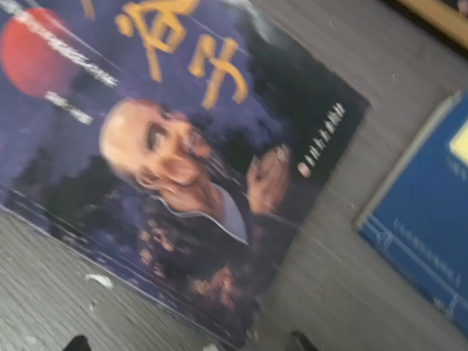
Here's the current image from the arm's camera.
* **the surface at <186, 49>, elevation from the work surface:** 6.9 cm.
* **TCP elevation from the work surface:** 9.3 cm.
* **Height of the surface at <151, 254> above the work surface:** 4.0 cm.
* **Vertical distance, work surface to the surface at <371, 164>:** 0.0 cm.
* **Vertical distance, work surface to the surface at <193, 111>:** 5.9 cm.
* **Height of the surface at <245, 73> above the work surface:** 6.3 cm.
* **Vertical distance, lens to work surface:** 19.8 cm.
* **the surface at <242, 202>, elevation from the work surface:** 4.2 cm.
